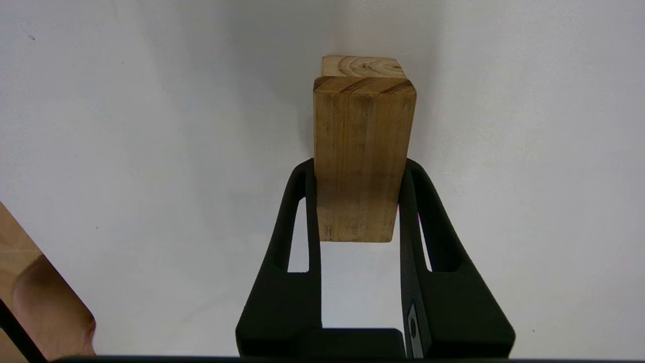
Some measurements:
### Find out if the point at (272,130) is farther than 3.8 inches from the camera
Yes.

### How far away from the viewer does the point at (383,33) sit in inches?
I'd estimate 6 inches.

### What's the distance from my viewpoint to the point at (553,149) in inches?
7 inches.

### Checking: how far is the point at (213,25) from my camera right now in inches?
6 inches.

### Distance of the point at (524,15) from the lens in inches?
Estimated at 6 inches.

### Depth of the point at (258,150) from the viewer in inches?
7 inches.

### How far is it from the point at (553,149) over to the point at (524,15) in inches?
3 inches or so.

